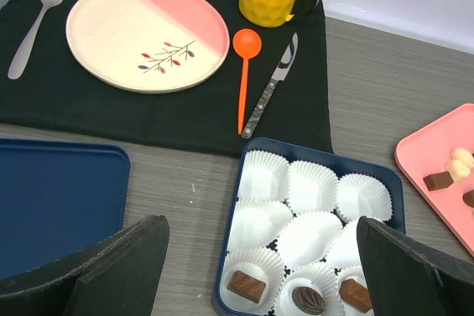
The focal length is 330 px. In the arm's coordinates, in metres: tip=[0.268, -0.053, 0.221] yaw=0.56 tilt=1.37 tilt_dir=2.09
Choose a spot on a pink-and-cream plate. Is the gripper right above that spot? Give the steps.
Pink-and-cream plate: at (146, 36)
Spot straight below the gripper: (220, 298)
Offset right in the picture ~ -0.122 m
Offset up in the picture ~ 0.333 m
Picture right, in the arm's axes = (cos(yaw), sin(yaw)) = (cos(0.56), sin(0.56)) = (0.847, 0.531)
Picture up, in the arm's axes = (-sin(yaw), cos(yaw)) = (-0.531, 0.847)
Move = offset right * picture right + offset up * picture up = -0.122 * (0.847, 0.531) + 0.333 * (-0.531, 0.847) = (-0.280, 0.217) m
Target = tip + move = (0.268, -0.053) + (-0.280, 0.217) = (-0.012, 0.164) m
Length of the move = sqrt((-0.280)**2 + 0.217**2) = 0.354 m
Lined up (within 0.02 m)? 0.354 >= 0.02, so no
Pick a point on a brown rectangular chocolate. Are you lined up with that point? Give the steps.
Brown rectangular chocolate: at (243, 285)
Spot straight below the gripper: (220, 298)
Offset right in the picture ~ 0.021 m
Offset up in the picture ~ 0.011 m
Picture right, in the arm's axes = (cos(yaw), sin(yaw)) = (cos(0.56), sin(0.56)) = (0.847, 0.531)
Picture up, in the arm's axes = (-sin(yaw), cos(yaw)) = (-0.531, 0.847)
Move = offset right * picture right + offset up * picture up = 0.021 * (0.847, 0.531) + 0.011 * (-0.531, 0.847) = (0.012, 0.020) m
Target = tip + move = (0.268, -0.053) + (0.012, 0.020) = (0.280, -0.033) m
Length of the move = sqrt(0.012**2 + 0.020**2) = 0.023 m
Lined up (within 0.02 m)? 0.023 >= 0.02, so no
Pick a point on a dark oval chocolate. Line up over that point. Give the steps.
Dark oval chocolate: at (308, 300)
Spot straight below the gripper: (220, 298)
Offset right in the picture ~ 0.087 m
Offset up in the picture ~ -0.001 m
Picture right, in the arm's axes = (cos(yaw), sin(yaw)) = (cos(0.56), sin(0.56)) = (0.847, 0.531)
Picture up, in the arm's axes = (-sin(yaw), cos(yaw)) = (-0.531, 0.847)
Move = offset right * picture right + offset up * picture up = 0.087 * (0.847, 0.531) + (-0.001) * (-0.531, 0.847) = (0.074, 0.045) m
Target = tip + move = (0.268, -0.053) + (0.074, 0.045) = (0.342, -0.008) m
Length of the move = sqrt(0.074**2 + 0.045**2) = 0.087 m
Lined up before moving (within 0.02 m)? 0.087 >= 0.02, so no
